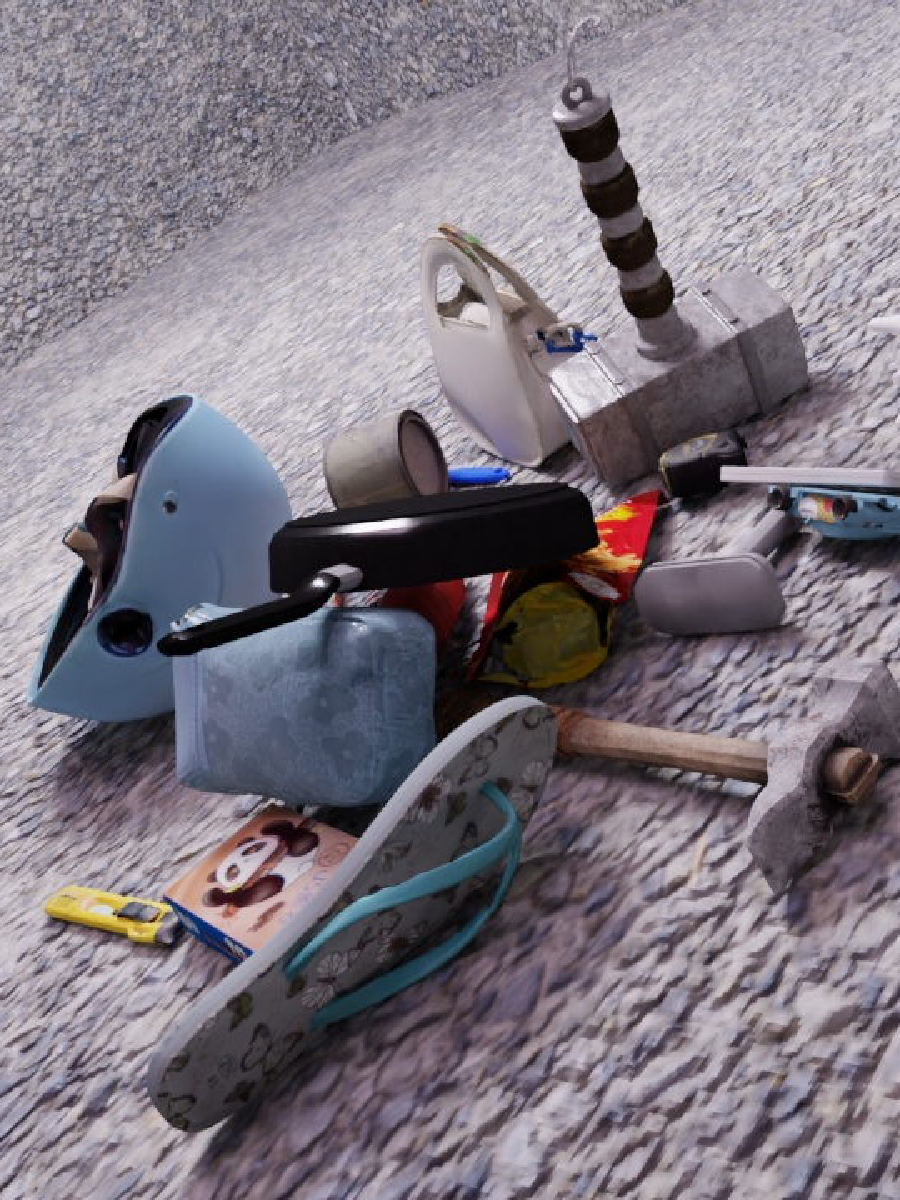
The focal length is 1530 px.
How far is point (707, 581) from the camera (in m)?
0.898
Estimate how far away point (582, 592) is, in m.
0.980
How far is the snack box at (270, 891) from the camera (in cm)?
84.2
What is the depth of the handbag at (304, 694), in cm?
90.1
